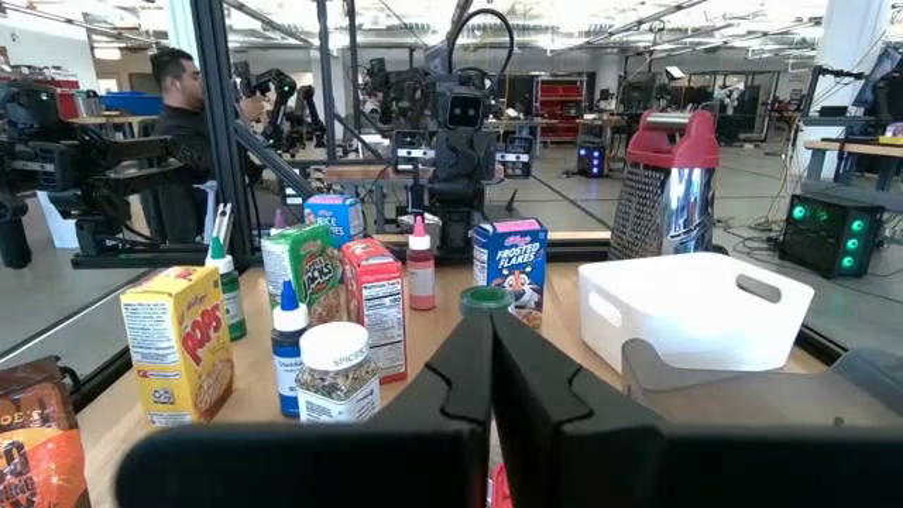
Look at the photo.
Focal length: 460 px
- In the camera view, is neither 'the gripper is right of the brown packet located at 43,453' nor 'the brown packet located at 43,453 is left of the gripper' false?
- Yes
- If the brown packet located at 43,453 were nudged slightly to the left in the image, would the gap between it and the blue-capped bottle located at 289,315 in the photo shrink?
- No
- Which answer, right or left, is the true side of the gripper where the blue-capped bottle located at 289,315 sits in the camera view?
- Left
